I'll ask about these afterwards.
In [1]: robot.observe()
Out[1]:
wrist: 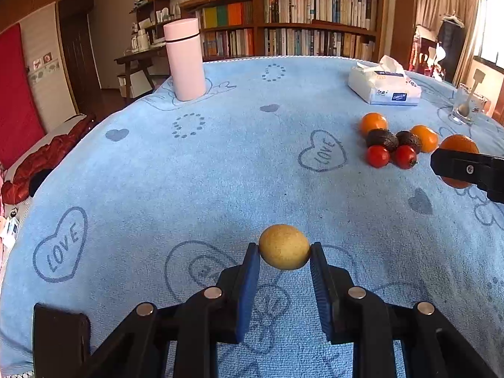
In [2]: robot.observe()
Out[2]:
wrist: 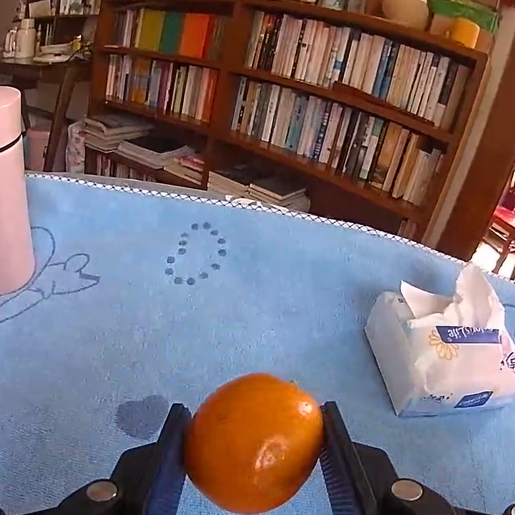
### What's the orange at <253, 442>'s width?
36 millimeters

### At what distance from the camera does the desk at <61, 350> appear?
254 millimeters

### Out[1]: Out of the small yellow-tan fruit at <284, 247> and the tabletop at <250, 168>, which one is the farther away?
the tabletop

